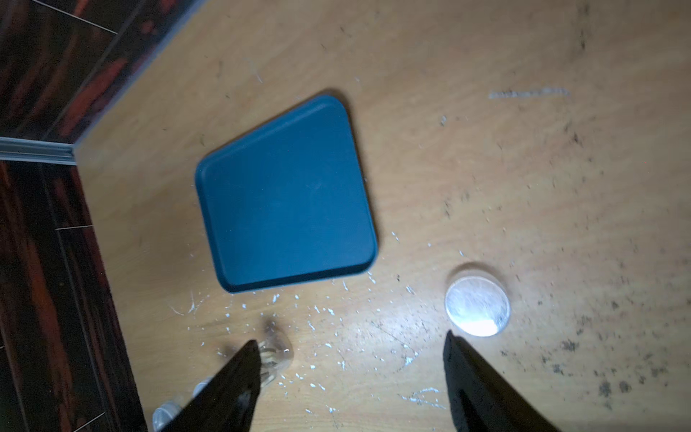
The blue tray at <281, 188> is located twelve inches from the end effector's fingertips.
